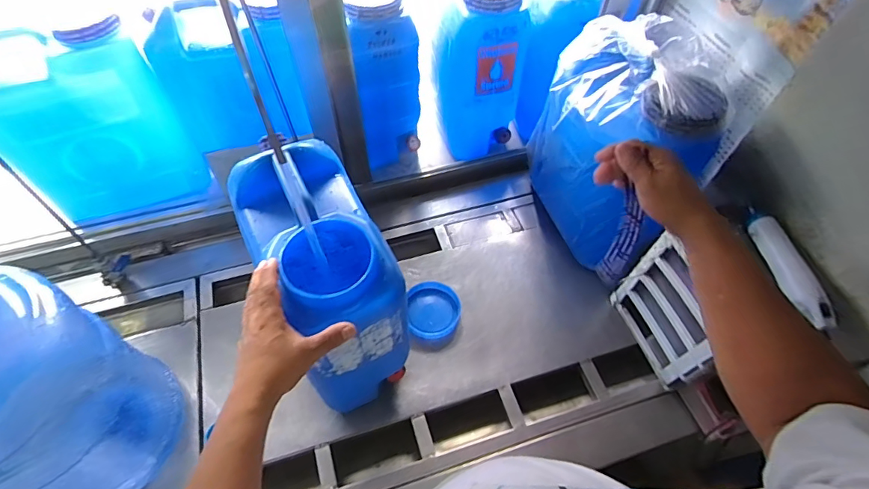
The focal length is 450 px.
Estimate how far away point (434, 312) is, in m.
0.889
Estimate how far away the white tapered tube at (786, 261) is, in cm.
66.6
